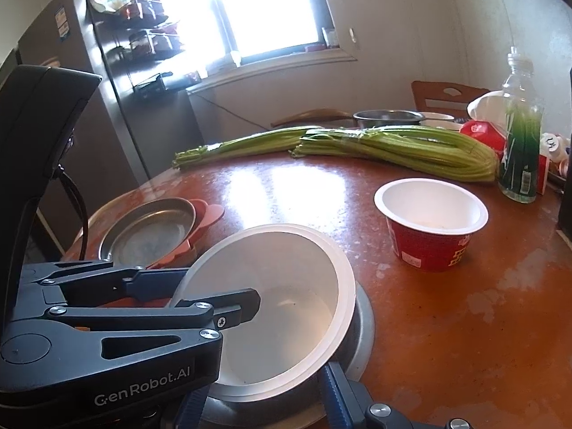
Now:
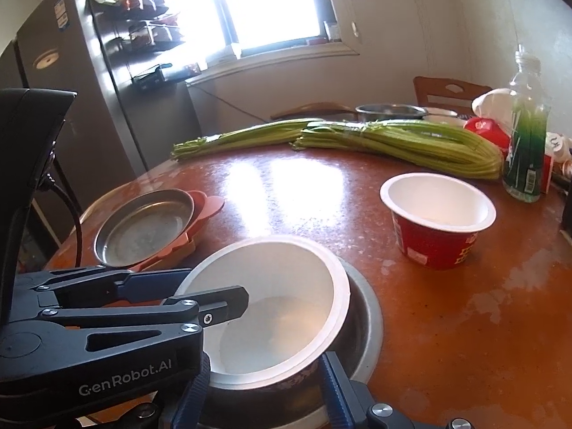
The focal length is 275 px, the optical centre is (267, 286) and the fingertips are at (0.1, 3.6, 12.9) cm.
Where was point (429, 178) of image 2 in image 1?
[422, 183]
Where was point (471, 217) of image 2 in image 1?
[464, 220]
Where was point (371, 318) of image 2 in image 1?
[363, 321]
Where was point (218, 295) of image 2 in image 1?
[232, 298]
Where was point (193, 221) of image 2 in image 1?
[194, 229]
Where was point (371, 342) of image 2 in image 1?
[362, 343]
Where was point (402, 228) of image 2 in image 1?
[396, 233]
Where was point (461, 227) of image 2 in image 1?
[454, 230]
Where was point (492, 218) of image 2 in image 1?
[484, 220]
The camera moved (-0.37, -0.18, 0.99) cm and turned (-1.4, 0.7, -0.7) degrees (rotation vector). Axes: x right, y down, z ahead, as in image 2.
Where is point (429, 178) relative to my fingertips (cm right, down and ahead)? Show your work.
Same point in image 1: (422, 183)
Lens distortion: too large to triangulate
Estimated depth ≈ 22.7 cm
Right of the camera ≈ 16.3 cm
Down from the camera ≈ -10.8 cm
Offset = (right, down, depth) - fingertips = (16.3, -10.8, 22.7) - (0.1, 3.6, 12.9) = (16.2, -14.4, 9.8) cm
If I closed now, would that point be between the fingertips? no
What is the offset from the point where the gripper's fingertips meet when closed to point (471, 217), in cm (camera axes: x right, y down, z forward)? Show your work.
Same point in image 1: (464, 220)
Lens distortion: too large to triangulate
Estimated depth ≈ 20.0 cm
Right of the camera ≈ 19.3 cm
Down from the camera ≈ -6.5 cm
Offset = (right, down, depth) - fingertips = (19.3, -6.5, 20.0) - (0.1, 3.6, 12.9) = (19.2, -10.1, 7.1) cm
If I closed now, would that point be between the fingertips? no
